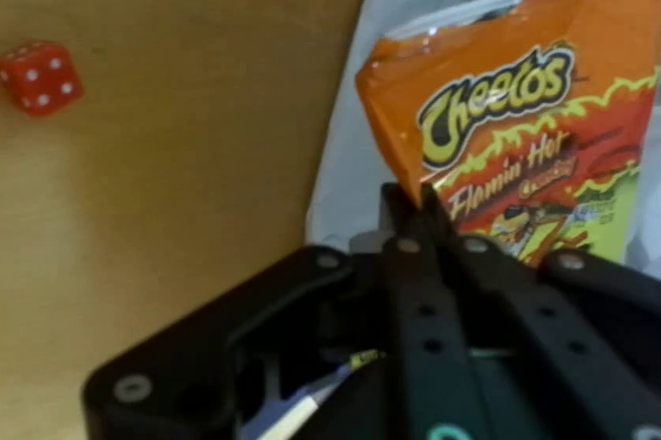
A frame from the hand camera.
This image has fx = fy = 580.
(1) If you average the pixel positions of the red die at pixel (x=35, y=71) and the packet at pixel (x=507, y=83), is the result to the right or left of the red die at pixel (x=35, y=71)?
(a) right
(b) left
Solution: a
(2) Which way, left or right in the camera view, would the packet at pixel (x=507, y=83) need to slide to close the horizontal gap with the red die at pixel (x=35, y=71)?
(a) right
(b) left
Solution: b
